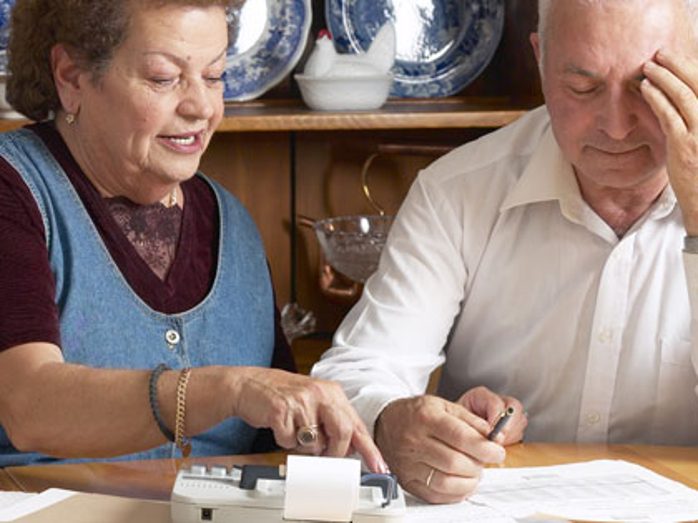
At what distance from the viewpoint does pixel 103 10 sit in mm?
1844

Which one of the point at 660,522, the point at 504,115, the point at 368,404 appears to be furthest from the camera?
the point at 504,115

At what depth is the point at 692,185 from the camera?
5.61 ft

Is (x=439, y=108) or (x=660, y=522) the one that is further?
(x=439, y=108)

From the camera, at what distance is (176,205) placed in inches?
80.0

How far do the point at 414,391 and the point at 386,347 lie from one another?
78 mm

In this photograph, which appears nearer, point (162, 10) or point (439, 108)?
point (162, 10)

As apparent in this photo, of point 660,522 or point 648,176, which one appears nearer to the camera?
point 660,522

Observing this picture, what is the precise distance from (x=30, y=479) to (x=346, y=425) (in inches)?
15.6

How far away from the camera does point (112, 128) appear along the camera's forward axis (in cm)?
187

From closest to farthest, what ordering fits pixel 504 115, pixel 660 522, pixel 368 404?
pixel 660 522, pixel 368 404, pixel 504 115

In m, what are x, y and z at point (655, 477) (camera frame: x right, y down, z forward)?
(0.36, 0.26, 1.58)

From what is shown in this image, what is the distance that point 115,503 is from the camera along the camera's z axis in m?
1.37

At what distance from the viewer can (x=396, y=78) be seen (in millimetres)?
2819

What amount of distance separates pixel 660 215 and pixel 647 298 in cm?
12

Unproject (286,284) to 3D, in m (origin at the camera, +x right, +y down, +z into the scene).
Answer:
(-0.14, 0.05, 2.96)

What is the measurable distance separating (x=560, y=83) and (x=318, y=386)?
2.01 feet

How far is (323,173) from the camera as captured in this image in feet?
9.59

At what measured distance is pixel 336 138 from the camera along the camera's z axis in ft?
9.56

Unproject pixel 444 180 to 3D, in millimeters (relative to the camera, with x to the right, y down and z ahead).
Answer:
(146, -125, 2023)

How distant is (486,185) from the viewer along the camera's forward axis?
2.01 metres

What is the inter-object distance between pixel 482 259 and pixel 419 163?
992 millimetres

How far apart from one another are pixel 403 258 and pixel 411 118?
0.65m
